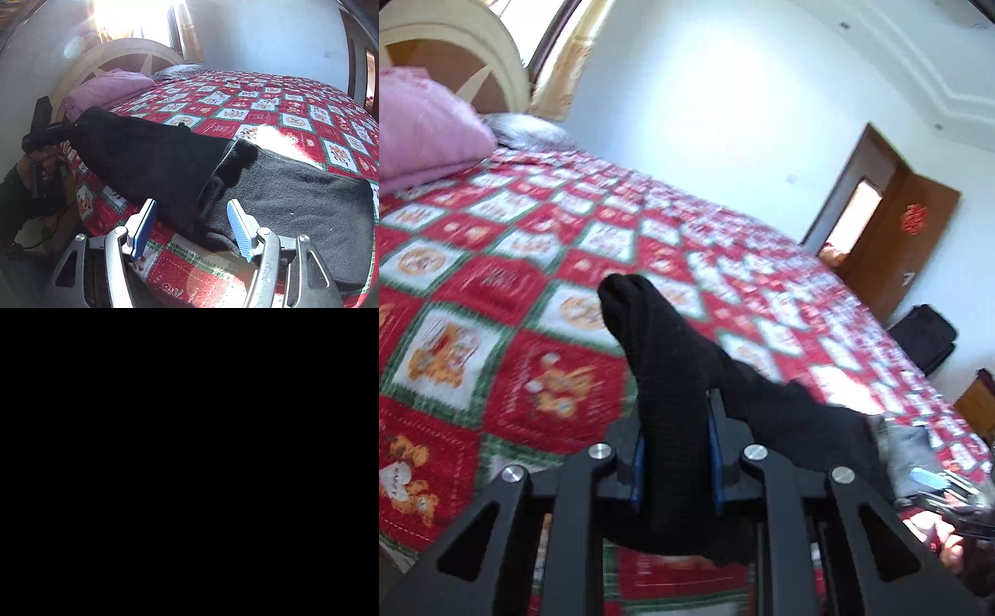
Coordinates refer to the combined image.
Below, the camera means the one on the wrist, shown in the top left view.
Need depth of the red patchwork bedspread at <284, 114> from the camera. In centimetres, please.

I'd estimate 31.3 cm.

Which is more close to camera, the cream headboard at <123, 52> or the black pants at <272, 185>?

The black pants sits closer.

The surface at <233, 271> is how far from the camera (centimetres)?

11.1 cm from the camera.

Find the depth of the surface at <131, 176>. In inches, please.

Roughly 8.3 in from the viewpoint.

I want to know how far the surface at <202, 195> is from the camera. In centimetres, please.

Depth: 15.6 cm.

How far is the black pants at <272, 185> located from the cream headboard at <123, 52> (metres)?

Just about 1.443 m.

